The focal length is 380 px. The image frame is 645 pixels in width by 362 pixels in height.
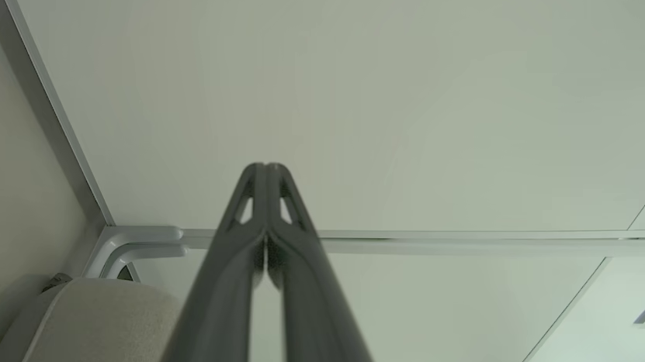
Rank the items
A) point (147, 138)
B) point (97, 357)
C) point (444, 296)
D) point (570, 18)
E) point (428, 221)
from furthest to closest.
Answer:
1. point (444, 296)
2. point (428, 221)
3. point (147, 138)
4. point (570, 18)
5. point (97, 357)

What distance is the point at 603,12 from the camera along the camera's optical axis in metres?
0.566

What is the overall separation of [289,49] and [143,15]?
8.98 inches

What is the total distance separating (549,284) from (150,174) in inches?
38.59

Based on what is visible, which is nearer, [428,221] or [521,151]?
[521,151]

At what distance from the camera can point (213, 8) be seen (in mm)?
522

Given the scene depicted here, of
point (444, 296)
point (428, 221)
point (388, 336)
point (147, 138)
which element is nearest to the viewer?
point (147, 138)

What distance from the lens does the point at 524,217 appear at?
0.863 metres

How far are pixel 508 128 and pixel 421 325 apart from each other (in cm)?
69.1

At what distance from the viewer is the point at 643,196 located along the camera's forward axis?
834 millimetres

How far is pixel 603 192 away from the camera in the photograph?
0.819m

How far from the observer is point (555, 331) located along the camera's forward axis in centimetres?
118.7

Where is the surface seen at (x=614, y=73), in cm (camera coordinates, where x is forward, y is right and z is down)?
(63.3, 44.1, -16.5)

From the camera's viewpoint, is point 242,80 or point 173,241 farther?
point 173,241

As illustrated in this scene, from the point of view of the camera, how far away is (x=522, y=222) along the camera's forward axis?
0.873 m

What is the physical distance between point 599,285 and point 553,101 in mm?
611

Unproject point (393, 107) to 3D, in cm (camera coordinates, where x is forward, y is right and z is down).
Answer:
(65.9, 11.7, -12.5)

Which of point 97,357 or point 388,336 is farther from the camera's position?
point 388,336

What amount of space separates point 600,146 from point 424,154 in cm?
29.5

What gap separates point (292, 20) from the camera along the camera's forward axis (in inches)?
21.45

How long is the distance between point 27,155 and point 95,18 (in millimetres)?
308

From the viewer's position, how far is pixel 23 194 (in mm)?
615

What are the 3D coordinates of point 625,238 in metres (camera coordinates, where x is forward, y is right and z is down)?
(0.918, 0.642, 0.121)
